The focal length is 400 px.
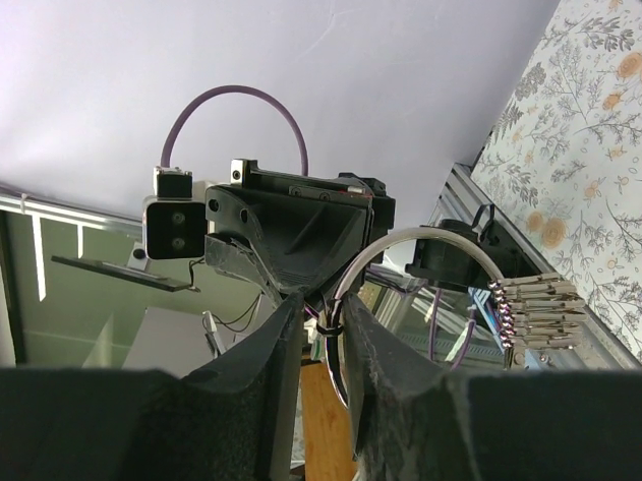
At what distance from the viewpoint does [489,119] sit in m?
0.738

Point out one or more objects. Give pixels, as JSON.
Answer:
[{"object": "silver keyring", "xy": [423, 239]}]

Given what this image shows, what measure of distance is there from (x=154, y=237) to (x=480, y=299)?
0.501 m

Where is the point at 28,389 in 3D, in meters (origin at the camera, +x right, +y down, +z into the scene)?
(-0.025, 0.013, 0.034)

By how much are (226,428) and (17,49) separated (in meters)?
0.836

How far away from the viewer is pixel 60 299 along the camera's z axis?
99.37 inches

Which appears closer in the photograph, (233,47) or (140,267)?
(233,47)

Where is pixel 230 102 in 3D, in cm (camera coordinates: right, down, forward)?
(-16.0, -24.4, 70.5)

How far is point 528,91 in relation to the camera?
60.5 centimetres

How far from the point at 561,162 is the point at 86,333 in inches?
117.75

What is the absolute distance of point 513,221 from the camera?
57.1 centimetres

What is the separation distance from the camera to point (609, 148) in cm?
43.7

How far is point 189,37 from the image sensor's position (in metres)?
0.647

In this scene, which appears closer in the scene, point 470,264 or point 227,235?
point 227,235

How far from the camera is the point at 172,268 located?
886 millimetres

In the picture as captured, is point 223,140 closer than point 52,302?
Yes

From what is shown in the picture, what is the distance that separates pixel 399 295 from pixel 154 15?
70.6 cm

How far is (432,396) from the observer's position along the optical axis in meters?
0.034
